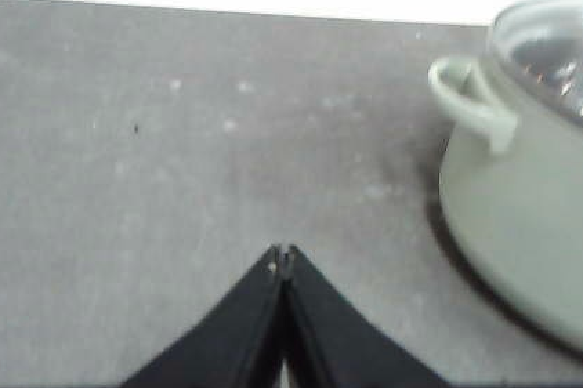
* **L/R of the pot @ (562, 222) w.r.t. gripper:** Right.
* **TCP to the pot @ (562, 222) along tool axis:** 171mm.
